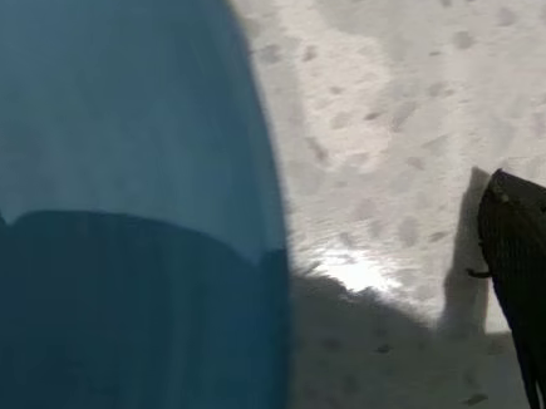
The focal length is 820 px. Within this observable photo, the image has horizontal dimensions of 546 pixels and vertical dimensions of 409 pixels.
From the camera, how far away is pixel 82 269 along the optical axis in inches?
4.95

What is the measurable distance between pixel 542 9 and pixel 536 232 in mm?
44

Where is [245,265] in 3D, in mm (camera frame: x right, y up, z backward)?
(-5, -10, -129)

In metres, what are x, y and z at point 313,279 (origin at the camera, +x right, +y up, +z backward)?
(0.006, -0.012, -0.133)

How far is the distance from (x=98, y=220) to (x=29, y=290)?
1.6cm

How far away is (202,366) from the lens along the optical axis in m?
0.13

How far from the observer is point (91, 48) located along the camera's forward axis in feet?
0.41

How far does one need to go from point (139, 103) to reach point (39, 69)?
1.6 centimetres

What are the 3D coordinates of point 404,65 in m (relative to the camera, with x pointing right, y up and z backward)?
(0.020, 0.022, -0.134)

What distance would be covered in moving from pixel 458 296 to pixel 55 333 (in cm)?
6.5

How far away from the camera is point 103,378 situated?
0.418 feet

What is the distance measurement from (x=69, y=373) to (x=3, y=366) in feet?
0.04

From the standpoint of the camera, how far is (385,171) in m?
0.13

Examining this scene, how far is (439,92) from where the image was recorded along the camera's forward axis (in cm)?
13.5

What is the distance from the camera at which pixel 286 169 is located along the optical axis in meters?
0.13

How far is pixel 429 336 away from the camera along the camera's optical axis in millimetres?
135

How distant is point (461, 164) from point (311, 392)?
4.3cm

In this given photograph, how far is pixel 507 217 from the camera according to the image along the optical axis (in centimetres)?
11.8
